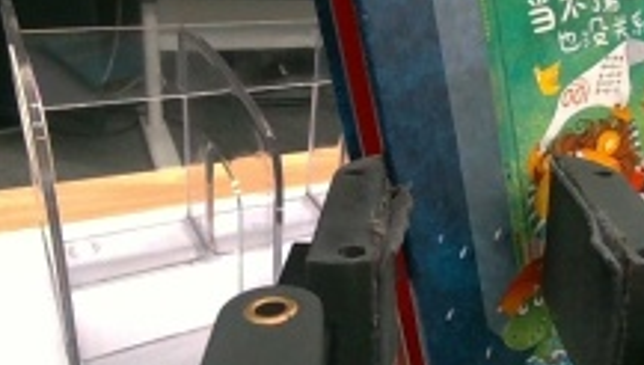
If I'm looking through this camera, how far away is the spot at pixel (586, 316) in cm? Say it as you would aloud. Answer: Eight centimetres.
Compute the norm of the vector from the spot at pixel (13, 137) to the spot at pixel (378, 164). I need it in cm. Say it as you would aloud. Answer: One hundred eighty-nine centimetres.
what is distance of the spot at pixel (13, 137) to the camera
I need it in cm. Say it as you would aloud. Answer: One hundred eighty centimetres.
Range to the spot at pixel (541, 307) in cm? Say it as you would aloud. Answer: Ten centimetres.
Can you tell how far the spot at pixel (574, 283) is from the camera in cm? Say it as you would aloud. Answer: Eight centimetres.
From the viewpoint of this shot, is the spot at pixel (503, 173) under 20 centimetres away? Write 1 for yes and 0 for no. Answer: 1
